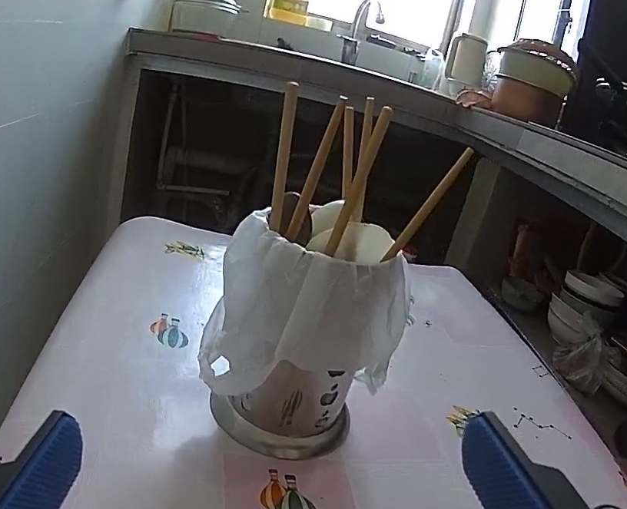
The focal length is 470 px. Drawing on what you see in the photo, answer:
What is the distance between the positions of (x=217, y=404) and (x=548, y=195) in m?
1.105

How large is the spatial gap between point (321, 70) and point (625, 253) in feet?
3.361

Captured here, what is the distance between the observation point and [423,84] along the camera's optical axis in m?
1.710

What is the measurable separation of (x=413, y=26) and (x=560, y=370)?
5.053 feet

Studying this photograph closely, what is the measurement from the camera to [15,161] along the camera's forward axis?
2.164ft

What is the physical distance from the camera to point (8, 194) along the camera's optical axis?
2.157 ft

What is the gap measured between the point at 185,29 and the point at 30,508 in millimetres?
1595

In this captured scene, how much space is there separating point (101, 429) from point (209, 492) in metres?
0.095

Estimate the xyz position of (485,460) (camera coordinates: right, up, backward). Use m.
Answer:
(0.041, -0.047, -0.098)

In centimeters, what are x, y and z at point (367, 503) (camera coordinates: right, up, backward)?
(4.4, -18.3, -31.5)

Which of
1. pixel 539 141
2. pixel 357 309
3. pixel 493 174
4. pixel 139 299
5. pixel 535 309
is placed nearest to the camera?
pixel 357 309

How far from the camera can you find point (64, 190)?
0.923m

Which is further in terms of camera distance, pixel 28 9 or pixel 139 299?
pixel 28 9

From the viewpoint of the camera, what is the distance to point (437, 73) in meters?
1.701

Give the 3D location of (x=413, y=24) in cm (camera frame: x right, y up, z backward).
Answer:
(43.9, 97.2, -181.0)

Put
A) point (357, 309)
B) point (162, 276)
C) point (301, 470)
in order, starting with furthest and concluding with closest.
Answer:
point (162, 276)
point (301, 470)
point (357, 309)

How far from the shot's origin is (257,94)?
1.317 metres

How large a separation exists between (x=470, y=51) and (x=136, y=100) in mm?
1118

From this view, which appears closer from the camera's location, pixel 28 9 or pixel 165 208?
pixel 28 9

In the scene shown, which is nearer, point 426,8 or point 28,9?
point 28,9

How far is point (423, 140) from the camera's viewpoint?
1.588 m

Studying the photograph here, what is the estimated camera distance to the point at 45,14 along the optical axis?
618 mm

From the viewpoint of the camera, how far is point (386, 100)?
126.0cm
